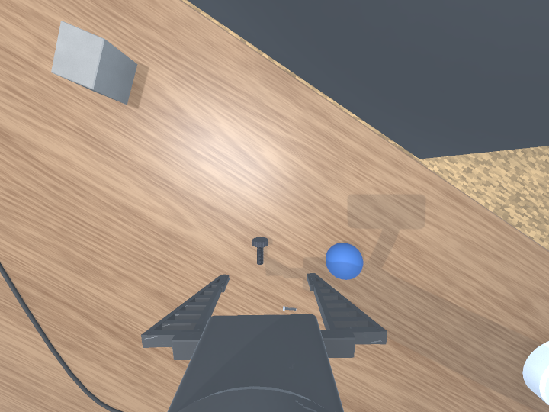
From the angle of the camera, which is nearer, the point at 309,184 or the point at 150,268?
the point at 309,184

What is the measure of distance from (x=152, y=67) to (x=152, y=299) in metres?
0.273

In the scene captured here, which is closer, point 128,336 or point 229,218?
point 229,218

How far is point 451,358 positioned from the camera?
26.1cm

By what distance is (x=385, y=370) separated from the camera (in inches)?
10.49

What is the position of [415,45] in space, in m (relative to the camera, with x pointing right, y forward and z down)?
(0.332, 0.467, -0.377)

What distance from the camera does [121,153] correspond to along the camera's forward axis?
0.746 ft

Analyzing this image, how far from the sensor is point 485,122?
550 millimetres

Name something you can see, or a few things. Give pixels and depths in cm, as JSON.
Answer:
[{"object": "block", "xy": [93, 63], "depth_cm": 17.4}, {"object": "ball", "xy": [344, 261], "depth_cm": 20.3}, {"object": "bolt", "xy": [260, 246], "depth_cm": 22.2}]

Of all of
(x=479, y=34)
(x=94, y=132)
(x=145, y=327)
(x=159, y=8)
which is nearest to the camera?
(x=159, y=8)

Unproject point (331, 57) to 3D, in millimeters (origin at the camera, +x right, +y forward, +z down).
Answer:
(192, 673, -502)

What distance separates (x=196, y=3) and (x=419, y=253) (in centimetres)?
122.5

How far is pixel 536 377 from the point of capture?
0.815ft

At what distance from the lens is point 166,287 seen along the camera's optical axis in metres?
0.253

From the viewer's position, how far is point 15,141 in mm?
227

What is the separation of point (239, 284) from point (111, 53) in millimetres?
269

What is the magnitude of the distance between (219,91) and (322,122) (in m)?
0.117

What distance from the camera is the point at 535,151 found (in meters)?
0.948
